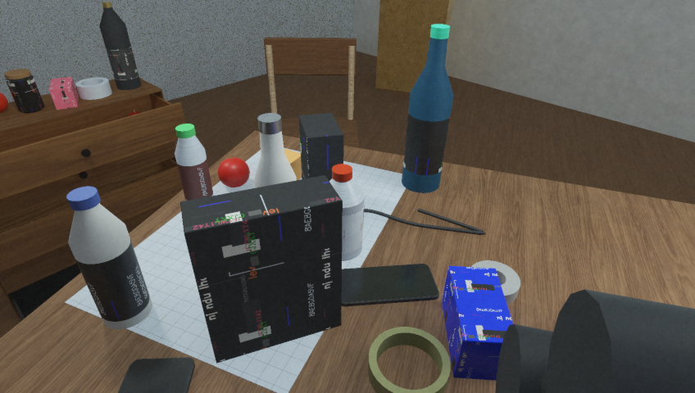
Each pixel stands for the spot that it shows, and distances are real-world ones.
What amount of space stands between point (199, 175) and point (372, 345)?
429mm

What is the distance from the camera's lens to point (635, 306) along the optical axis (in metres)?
0.203

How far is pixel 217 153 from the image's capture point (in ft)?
9.225

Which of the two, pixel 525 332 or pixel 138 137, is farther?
pixel 138 137

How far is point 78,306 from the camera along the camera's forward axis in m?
0.588

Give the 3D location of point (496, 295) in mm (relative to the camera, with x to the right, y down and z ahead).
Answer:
(181, 120, 525)

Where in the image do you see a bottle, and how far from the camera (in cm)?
[192, 164], 73.2 cm

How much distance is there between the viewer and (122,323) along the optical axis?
0.553 metres

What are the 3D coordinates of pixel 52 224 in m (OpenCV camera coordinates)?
(-1.040, 0.100, 1.516)

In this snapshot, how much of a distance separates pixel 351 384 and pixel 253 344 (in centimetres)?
12.7

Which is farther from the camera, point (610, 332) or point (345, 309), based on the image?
point (345, 309)

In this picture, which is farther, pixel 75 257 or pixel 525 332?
pixel 75 257

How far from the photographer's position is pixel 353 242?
2.160 ft

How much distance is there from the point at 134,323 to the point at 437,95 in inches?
22.57

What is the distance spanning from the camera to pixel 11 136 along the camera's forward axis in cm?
147.2

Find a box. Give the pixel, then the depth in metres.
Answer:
(474, 321), 0.491 metres

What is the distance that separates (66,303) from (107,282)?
0.137m

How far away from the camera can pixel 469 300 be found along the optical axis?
51.8 centimetres

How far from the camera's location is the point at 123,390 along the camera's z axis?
1.571ft
